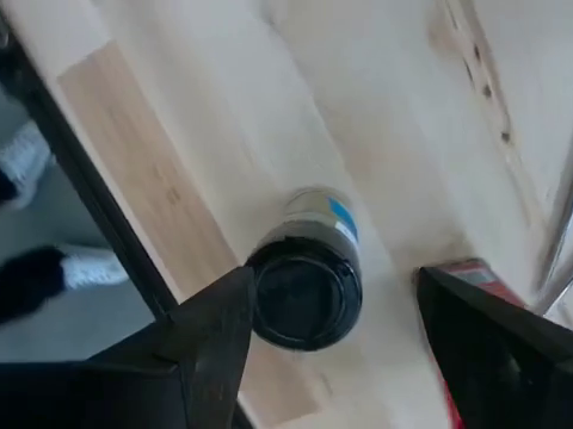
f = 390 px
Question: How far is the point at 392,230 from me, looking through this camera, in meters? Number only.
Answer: 0.231

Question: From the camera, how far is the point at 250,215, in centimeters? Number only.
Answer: 24.2

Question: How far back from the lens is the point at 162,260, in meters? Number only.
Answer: 0.259

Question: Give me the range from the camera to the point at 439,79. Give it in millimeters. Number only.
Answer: 207

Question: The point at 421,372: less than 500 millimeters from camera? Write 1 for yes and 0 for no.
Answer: 1

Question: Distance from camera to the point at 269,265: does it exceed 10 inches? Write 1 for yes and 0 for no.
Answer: 0

